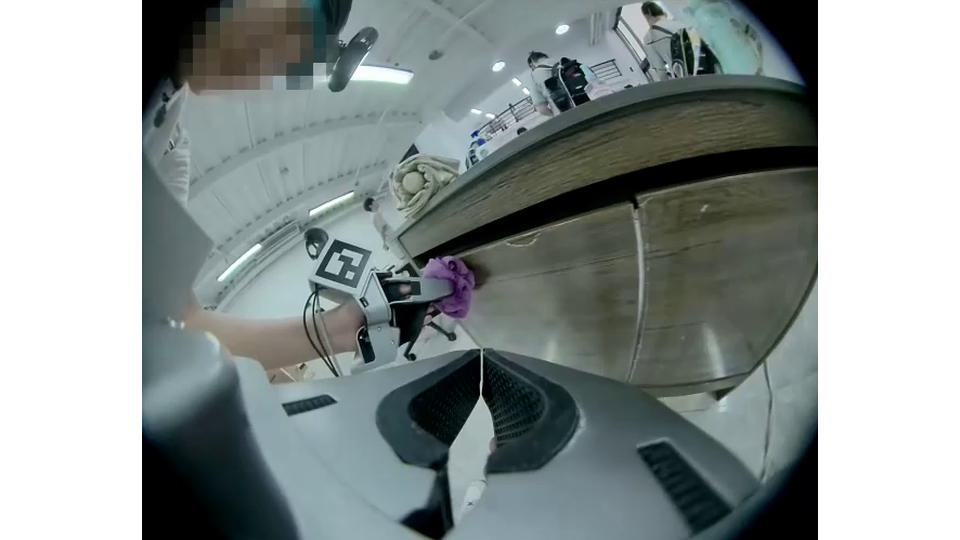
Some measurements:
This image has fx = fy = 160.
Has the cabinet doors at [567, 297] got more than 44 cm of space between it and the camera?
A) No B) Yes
A)
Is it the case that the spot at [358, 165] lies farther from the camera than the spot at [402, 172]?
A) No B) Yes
B)
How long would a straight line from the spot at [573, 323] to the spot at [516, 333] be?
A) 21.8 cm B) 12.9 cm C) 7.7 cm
B)
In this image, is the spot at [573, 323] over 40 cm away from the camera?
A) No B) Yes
A)
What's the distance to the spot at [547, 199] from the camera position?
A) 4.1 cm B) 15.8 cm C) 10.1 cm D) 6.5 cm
B)
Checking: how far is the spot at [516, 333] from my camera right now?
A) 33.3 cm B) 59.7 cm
A)
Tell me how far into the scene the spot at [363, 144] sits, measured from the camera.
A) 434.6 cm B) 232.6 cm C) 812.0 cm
B)
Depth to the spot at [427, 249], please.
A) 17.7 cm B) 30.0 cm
B)
